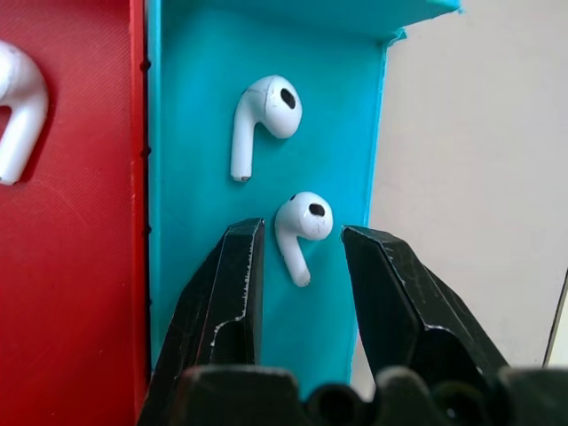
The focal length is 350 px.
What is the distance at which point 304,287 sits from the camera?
119 millimetres

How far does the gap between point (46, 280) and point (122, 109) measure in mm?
51

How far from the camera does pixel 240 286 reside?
0.219 ft

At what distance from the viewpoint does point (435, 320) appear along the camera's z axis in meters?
0.062

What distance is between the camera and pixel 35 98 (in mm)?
79

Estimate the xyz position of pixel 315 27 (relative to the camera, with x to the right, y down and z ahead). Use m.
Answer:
(0.011, -0.056, 0.106)

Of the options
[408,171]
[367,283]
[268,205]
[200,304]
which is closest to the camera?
[200,304]

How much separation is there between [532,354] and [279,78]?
0.655ft

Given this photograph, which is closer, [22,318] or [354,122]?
[22,318]

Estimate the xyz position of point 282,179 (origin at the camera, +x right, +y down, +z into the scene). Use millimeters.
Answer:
(1, -10, 109)

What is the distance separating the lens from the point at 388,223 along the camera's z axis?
13.3cm

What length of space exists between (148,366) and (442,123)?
132mm

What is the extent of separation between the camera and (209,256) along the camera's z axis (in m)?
0.084

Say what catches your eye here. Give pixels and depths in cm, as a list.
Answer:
- red-and-teal plastic tray (81, 294): 9.7 cm
- tiny white plastic earbuds (302, 232): 10.8 cm

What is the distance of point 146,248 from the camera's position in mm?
89

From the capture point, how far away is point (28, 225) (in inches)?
3.55

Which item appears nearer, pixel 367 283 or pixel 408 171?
pixel 367 283
